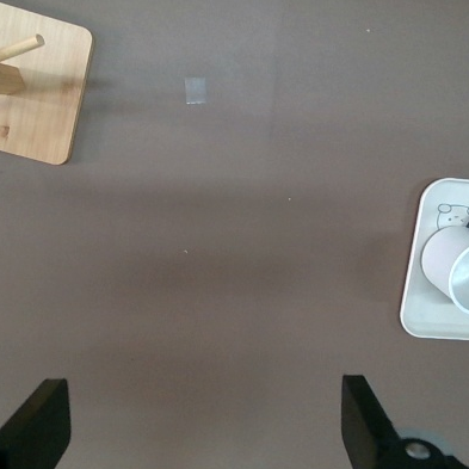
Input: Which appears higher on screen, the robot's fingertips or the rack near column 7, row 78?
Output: The rack near column 7, row 78
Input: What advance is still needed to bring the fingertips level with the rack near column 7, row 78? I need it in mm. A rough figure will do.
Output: Approx. 326 millimeters
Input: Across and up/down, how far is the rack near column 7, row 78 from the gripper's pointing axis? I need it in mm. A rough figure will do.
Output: Left by 228 millimeters and up by 174 millimeters
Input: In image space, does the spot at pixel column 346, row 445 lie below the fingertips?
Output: Yes
